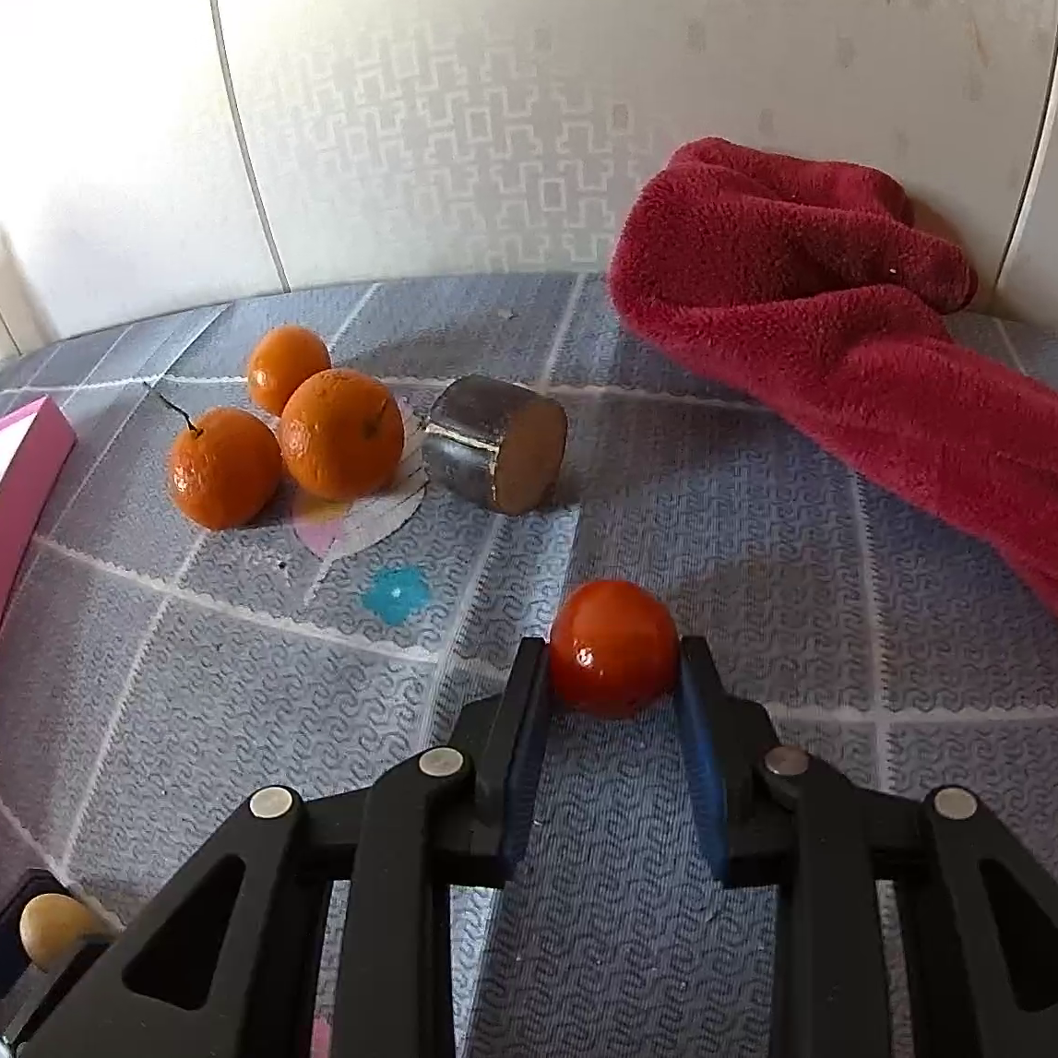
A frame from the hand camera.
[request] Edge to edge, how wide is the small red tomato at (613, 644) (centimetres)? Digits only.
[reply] 2.6
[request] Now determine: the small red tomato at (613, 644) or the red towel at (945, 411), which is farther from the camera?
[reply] red towel
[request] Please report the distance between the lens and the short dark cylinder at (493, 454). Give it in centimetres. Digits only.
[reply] 13.6
